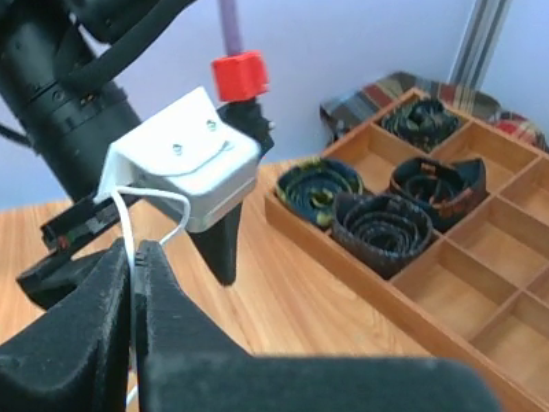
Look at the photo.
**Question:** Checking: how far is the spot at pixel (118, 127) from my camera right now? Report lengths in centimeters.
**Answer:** 29.5 centimeters

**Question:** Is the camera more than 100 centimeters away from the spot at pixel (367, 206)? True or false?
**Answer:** False

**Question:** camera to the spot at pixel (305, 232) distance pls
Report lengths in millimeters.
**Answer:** 670 millimeters

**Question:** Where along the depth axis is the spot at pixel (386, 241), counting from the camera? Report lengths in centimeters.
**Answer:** 66.1 centimeters

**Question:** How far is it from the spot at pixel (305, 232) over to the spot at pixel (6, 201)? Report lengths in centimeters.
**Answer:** 39.4 centimeters

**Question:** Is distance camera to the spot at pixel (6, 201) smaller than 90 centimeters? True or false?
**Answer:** True

